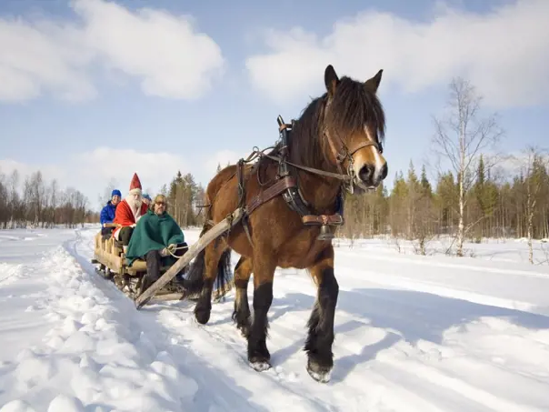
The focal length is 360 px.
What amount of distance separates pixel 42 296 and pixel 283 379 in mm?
3616

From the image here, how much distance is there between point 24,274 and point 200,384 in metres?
6.54

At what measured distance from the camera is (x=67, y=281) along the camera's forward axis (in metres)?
5.99

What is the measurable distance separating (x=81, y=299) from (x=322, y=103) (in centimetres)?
353

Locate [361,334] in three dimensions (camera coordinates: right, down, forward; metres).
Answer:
(0.92, 1.35, 3.76)

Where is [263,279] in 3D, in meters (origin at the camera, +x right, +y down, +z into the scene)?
(-0.10, 0.63, 3.04)

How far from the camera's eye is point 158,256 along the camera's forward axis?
5.47 metres

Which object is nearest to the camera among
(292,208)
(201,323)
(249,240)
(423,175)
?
(292,208)

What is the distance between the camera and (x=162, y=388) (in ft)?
6.76

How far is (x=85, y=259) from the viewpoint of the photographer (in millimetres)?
13257

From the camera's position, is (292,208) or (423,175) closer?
(292,208)

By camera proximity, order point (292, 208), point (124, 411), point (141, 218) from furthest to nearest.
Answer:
point (141, 218) > point (292, 208) > point (124, 411)

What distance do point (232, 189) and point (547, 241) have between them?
106 feet

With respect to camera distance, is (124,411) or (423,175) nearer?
(124,411)

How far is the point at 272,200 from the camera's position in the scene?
307cm

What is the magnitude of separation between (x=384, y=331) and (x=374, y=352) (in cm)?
50

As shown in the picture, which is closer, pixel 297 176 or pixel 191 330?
pixel 297 176

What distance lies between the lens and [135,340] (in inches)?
123

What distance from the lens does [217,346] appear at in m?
3.40

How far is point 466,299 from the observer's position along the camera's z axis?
679 centimetres

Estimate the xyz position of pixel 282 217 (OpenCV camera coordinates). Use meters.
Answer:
(0.06, 0.10, 2.98)

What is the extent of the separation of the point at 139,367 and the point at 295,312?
2.79m

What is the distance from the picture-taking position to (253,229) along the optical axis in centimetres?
323
